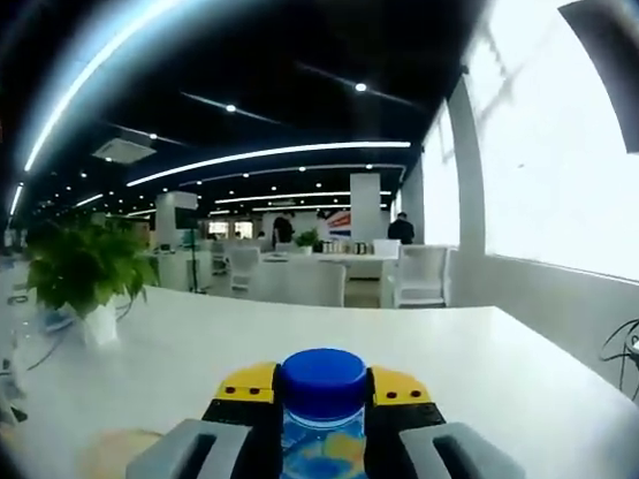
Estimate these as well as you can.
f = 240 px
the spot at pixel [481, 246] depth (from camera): 1.7 m.
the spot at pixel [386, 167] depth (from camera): 4.8 m.
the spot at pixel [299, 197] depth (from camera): 4.9 m.
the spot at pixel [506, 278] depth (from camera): 1.2 m.
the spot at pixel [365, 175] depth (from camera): 5.0 m.
